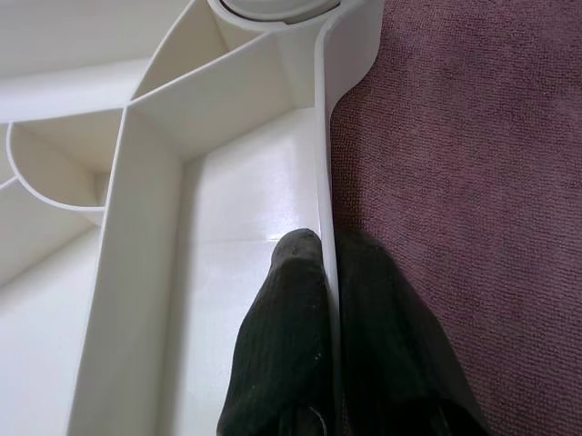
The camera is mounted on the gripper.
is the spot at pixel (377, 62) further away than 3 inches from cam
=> Yes
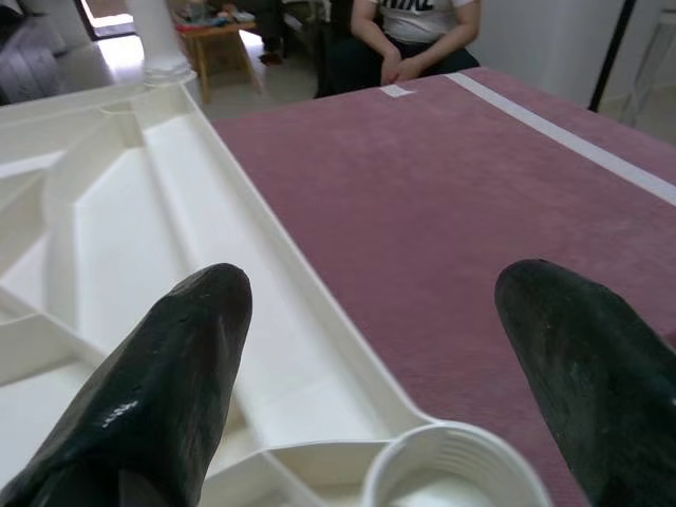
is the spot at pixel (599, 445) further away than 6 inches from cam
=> No
